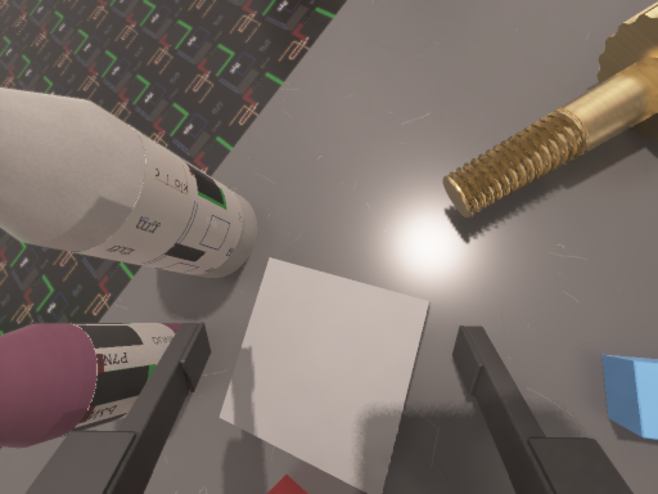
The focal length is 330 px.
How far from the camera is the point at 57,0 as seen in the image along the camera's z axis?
1.973 m

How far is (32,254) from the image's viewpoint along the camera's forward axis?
5.069 feet

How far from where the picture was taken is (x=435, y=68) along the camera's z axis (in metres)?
0.171

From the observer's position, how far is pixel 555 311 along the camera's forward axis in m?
0.132

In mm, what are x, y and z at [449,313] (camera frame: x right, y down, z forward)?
(53, 29, 144)

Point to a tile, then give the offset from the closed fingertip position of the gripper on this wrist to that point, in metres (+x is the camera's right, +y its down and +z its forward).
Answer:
[327,371], offset (-0.002, 0.020, 0.020)

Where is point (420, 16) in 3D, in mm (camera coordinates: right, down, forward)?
(51, -128, 181)

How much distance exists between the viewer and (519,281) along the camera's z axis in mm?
138

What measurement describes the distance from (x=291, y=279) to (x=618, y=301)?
0.447ft

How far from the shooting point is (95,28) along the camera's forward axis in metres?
1.780

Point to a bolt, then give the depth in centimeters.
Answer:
(572, 121), 11.5 centimeters

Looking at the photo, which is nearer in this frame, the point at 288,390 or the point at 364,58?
the point at 288,390

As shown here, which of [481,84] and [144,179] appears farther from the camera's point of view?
[481,84]

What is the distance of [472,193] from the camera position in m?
0.121

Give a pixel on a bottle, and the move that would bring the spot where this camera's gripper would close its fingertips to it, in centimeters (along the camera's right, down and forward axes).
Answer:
[112,191], offset (-7.0, -5.4, -2.4)

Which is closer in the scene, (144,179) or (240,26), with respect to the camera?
(144,179)

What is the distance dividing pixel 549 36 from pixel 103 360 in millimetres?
243

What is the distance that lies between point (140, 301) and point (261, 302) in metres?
0.088

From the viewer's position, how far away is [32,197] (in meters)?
0.092

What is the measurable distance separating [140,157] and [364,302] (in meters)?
0.105
